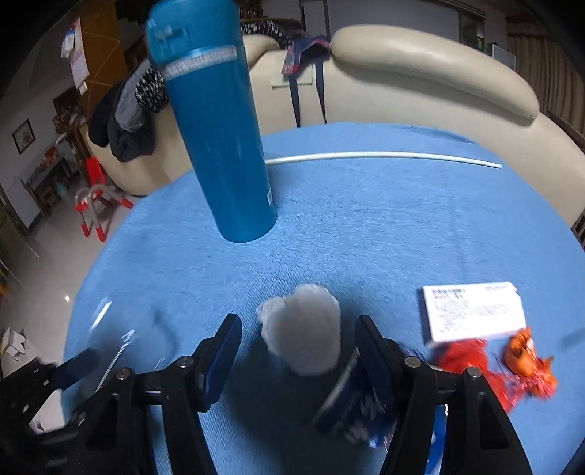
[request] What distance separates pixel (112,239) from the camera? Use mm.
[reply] 245mm.
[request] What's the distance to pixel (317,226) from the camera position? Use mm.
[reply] 225mm.
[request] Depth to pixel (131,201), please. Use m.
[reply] 1.409m.
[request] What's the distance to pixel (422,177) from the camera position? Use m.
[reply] 0.272m.
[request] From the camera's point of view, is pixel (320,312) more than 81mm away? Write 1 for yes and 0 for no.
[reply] 1
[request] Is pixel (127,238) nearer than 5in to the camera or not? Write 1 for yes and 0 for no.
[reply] 0
